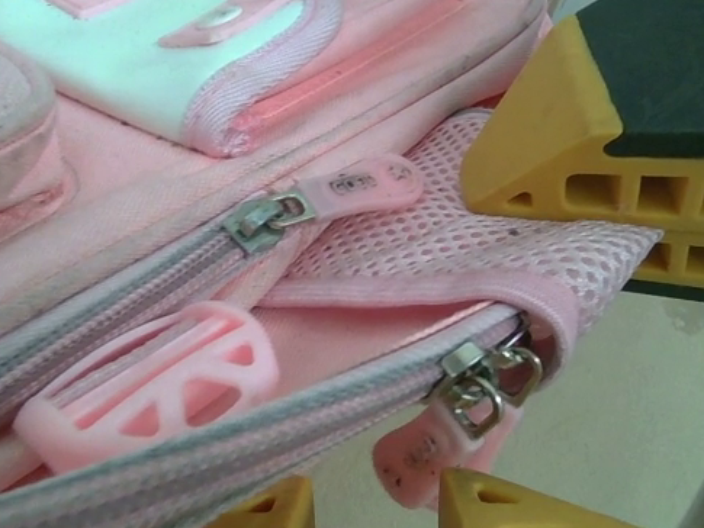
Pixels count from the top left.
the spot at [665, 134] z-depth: 9.0 cm
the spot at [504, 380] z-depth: 8.6 cm
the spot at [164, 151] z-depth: 13.3 cm
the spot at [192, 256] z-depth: 10.0 cm
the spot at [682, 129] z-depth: 8.9 cm
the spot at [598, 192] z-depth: 10.7 cm
